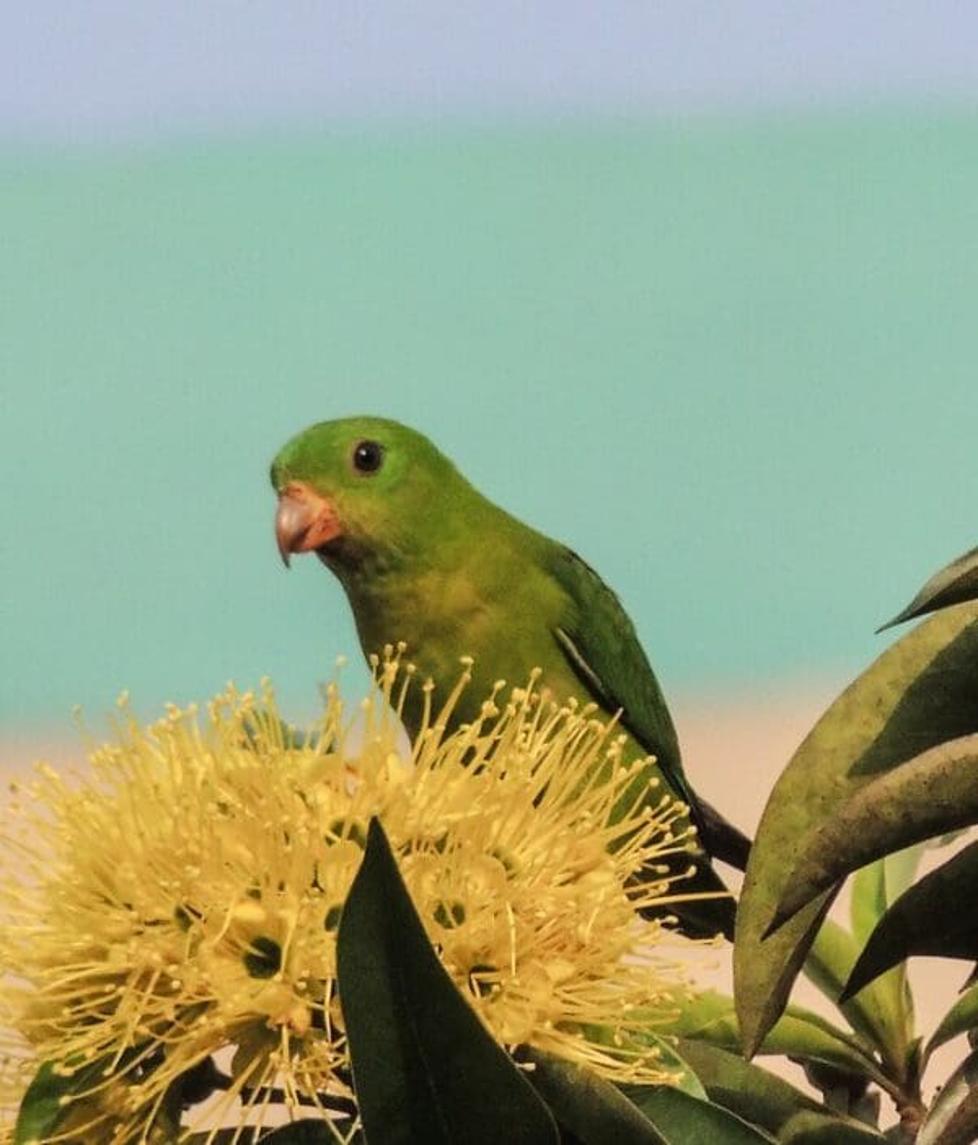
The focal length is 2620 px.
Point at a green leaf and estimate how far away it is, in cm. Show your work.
Position in the image: (779, 1038)
Endpoints: (680, 1013), (871, 1059)
Size in pixels = sqrt((871 - 680)^2 + (1059 - 1013)^2) = 196 px
Real size ≈ 3.6 cm
Depth = focal length * real size / size in pixels = 2620 * 3.6 / 196 = 48.1 cm
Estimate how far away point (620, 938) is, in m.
0.40
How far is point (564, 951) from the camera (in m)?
0.39
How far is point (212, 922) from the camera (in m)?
0.38
